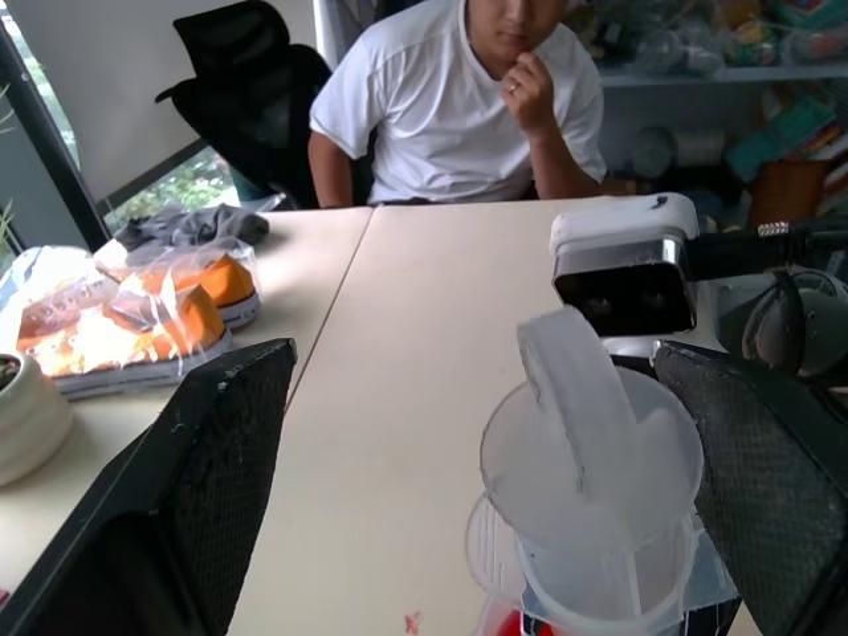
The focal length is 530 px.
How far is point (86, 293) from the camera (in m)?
0.48
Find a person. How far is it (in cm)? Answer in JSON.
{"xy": [464, 107], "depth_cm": 95.9}
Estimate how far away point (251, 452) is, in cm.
7.8
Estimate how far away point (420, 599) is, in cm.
30.4
